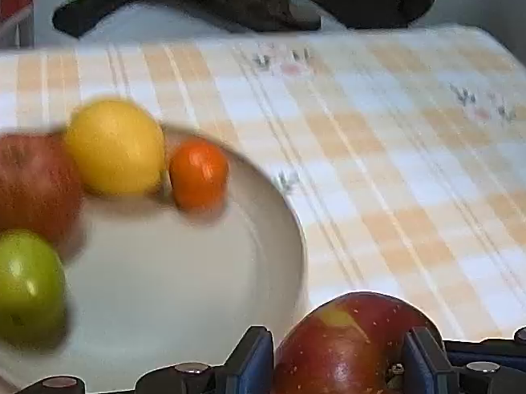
The lemon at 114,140 is the target; the vertical direction the plate at 163,285 needs to travel in the image is up.
Looking at the image, the plate at 163,285 is positioned relative to the orange at 198,166 in this vertical direction: down.
The direction the red apple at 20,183 must move sideways to be horizontally centred in the image is right.
From the camera's view, relative to the lemon, the orange at 198,166 is on the right.
Which way the red apple moves to reach the plate at 163,285, left or right in the image: right.
